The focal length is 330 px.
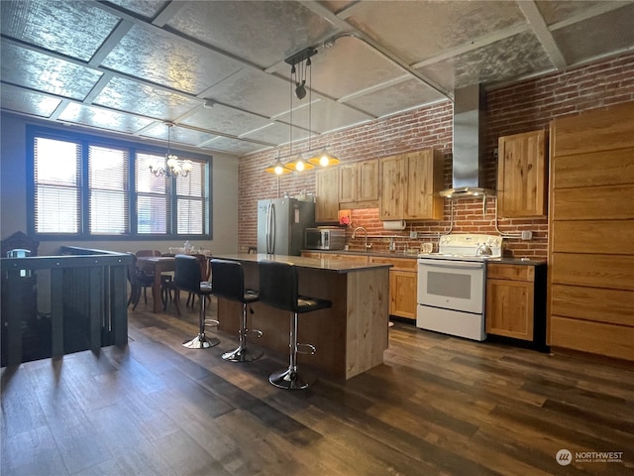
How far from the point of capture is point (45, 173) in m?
5.55

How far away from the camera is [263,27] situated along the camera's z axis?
2.84m

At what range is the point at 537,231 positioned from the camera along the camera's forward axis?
3.80 metres

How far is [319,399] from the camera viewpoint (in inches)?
94.5

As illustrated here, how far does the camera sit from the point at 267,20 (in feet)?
9.02

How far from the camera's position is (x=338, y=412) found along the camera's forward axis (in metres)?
2.22

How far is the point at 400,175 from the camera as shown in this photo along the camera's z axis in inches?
187

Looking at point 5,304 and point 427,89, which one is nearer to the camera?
point 5,304

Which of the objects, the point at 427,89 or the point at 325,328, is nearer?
the point at 325,328

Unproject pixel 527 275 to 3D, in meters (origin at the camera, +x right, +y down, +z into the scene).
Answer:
(2.19, 0.39, 3.48)

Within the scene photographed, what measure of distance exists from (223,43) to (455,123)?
2832 mm

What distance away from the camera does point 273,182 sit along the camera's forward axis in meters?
7.18

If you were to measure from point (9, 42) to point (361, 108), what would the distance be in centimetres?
388

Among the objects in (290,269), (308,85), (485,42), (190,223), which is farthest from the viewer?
(190,223)

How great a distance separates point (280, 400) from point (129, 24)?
10.6 ft

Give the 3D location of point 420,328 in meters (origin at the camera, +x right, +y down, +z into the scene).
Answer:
(1.31, 1.15, 4.24)

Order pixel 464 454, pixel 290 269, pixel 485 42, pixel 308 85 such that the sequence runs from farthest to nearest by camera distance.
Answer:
pixel 308 85, pixel 485 42, pixel 290 269, pixel 464 454

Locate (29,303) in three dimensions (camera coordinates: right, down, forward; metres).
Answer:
(-3.96, 0.91, 4.61)

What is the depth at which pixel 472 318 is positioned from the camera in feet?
12.4

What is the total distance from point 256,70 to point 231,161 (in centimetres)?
449

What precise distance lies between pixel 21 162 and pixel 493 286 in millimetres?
6986

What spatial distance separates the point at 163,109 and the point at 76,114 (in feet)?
4.81

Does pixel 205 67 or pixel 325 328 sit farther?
pixel 205 67
